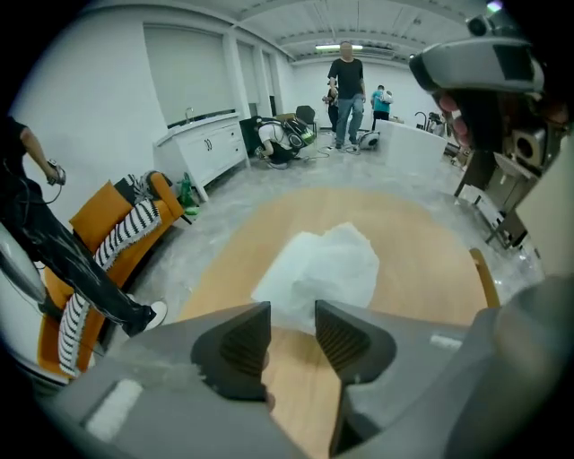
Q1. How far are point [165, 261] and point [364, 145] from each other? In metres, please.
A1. About 3.050 m

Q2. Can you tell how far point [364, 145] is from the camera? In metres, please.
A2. About 1.945 m

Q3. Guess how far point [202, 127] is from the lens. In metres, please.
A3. About 1.017 m

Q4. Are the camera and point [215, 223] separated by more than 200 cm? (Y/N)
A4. N

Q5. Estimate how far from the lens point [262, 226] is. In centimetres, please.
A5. About 26.1 cm

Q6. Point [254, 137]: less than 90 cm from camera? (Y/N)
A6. N

